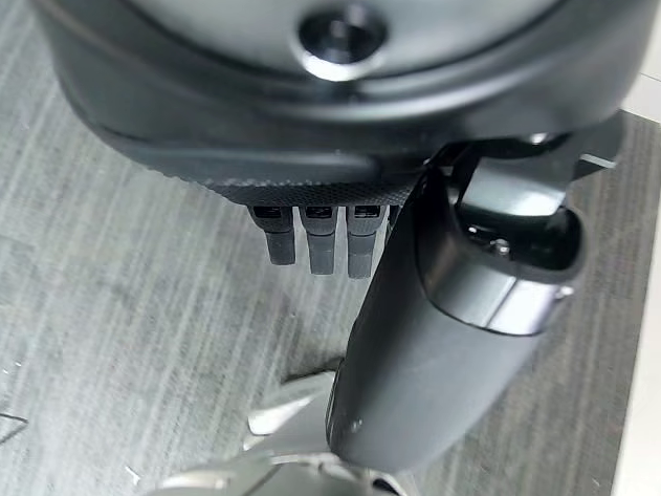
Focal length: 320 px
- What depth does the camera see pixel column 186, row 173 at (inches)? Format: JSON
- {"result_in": 2.6}
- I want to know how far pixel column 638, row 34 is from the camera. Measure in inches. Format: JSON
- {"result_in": 1.5}
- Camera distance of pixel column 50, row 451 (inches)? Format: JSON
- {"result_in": 19.8}
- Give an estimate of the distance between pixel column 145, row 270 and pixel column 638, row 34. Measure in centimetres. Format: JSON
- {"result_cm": 63.2}
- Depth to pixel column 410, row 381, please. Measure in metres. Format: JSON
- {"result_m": 0.064}
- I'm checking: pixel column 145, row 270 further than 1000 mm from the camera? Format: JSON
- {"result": false}
